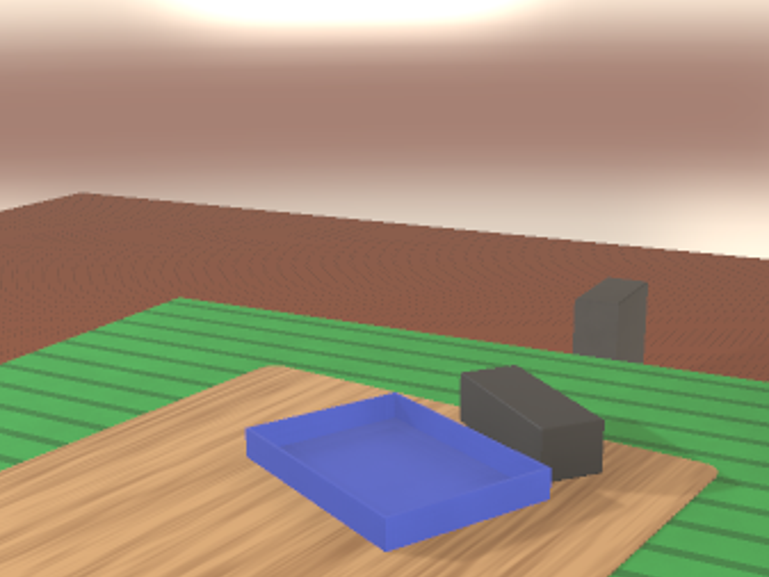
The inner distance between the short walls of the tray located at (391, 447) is 6.0 inches.
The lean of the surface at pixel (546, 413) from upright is 89 degrees.
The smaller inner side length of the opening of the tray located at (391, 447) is 4.3 inches.
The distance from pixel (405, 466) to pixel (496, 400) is 2.9 inches.
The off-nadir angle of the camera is 75 degrees.
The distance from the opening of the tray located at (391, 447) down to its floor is 0.7 inches.
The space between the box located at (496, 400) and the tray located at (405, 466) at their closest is 0.3 inches.
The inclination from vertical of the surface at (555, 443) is 0 degrees.
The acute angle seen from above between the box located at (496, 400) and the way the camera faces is 21 degrees.
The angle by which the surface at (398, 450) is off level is 0 degrees.
